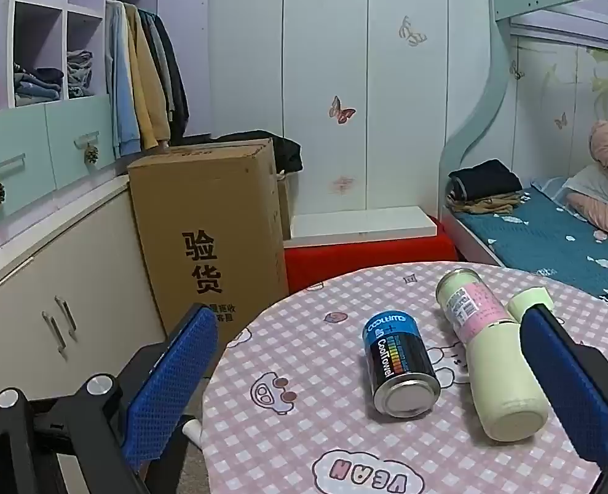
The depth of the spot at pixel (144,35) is 1185 millimeters.
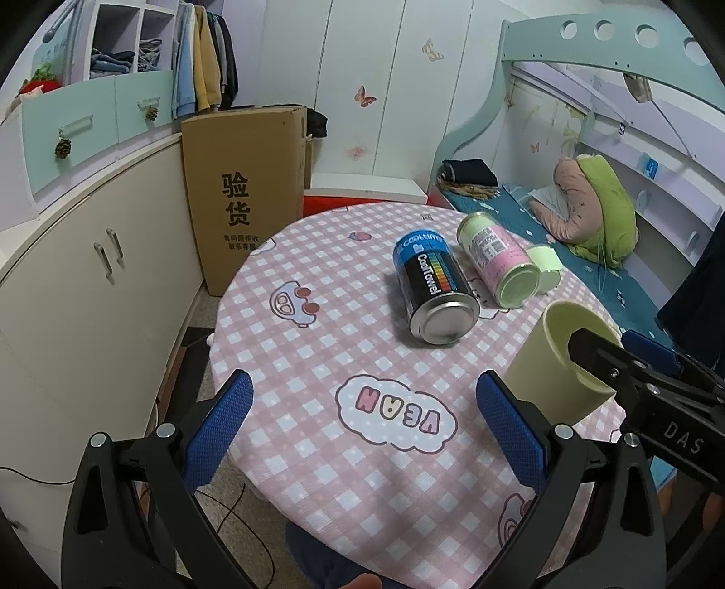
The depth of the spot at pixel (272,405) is 196 millimeters.
